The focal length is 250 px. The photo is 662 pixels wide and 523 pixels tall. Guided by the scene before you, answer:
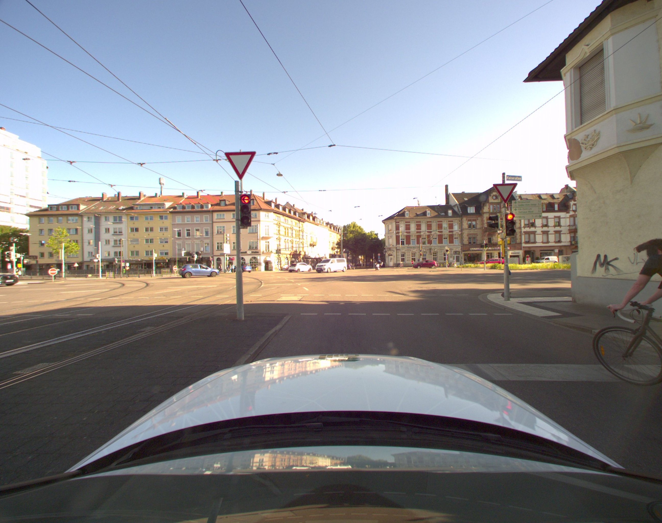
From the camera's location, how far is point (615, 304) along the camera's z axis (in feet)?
9.89

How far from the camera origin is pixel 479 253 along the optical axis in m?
57.2

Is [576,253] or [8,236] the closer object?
[576,253]

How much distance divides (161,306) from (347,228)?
62.2 metres

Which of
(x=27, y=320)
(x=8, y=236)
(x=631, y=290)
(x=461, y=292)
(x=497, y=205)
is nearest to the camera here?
(x=631, y=290)

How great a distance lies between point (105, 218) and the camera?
5869 centimetres

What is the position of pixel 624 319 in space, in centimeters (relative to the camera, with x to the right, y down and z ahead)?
(344, 70, 294)

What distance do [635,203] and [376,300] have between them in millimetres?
7197

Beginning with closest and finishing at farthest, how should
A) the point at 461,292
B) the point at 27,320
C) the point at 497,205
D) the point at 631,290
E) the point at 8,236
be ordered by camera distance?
the point at 631,290 < the point at 27,320 < the point at 461,292 < the point at 497,205 < the point at 8,236

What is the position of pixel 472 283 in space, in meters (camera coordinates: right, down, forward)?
(8.36, 1.41, 15.08)

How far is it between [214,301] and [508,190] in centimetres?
1166

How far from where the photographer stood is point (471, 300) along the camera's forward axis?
9.24 meters

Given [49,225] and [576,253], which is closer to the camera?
[576,253]

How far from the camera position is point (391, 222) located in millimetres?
58262

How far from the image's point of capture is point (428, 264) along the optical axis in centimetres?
4171

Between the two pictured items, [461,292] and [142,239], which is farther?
[142,239]

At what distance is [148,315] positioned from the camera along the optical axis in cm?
710

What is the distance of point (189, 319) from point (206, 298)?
4.32 m

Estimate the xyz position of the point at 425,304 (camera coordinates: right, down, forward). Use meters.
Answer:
(3.11, 1.50, 8.57)

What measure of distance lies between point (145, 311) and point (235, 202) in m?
4.58

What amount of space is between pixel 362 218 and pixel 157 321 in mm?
19621

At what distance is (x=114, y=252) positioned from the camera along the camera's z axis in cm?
5941

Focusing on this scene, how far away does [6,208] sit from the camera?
73449mm
